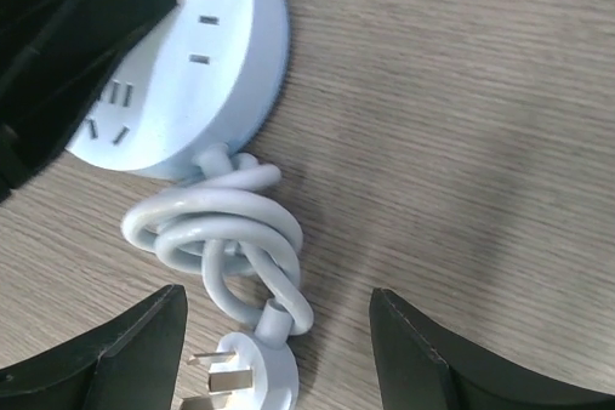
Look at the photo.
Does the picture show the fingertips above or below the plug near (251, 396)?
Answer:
Above.
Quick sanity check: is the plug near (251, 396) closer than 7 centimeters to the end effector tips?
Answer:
Yes.
